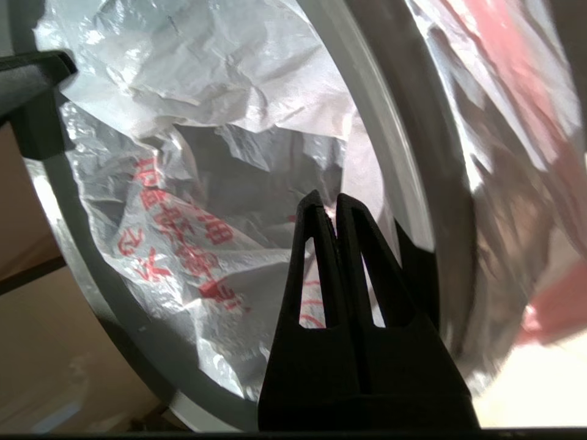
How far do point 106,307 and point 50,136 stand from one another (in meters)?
0.11

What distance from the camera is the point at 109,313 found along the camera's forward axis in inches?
9.74

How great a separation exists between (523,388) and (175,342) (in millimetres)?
366

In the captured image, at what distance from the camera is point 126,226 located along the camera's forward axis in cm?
23.9

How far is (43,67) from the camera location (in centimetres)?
19.8

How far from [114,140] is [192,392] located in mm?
152

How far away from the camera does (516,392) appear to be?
0.41 meters

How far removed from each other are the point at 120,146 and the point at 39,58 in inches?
2.26

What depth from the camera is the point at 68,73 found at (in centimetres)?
20.4

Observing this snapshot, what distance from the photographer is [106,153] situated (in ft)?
0.77

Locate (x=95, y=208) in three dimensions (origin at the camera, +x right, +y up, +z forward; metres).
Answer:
(-0.122, 0.007, 0.245)

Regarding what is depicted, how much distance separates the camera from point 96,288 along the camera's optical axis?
252 millimetres

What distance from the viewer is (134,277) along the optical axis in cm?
23.9

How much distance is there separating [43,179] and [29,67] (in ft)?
0.23

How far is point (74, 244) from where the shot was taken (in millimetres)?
250

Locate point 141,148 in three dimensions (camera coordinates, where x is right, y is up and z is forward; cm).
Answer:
(-8.9, 4.2, 23.3)

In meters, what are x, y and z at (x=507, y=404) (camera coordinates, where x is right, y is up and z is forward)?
(0.235, -0.204, 0.422)

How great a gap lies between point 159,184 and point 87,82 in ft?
0.21
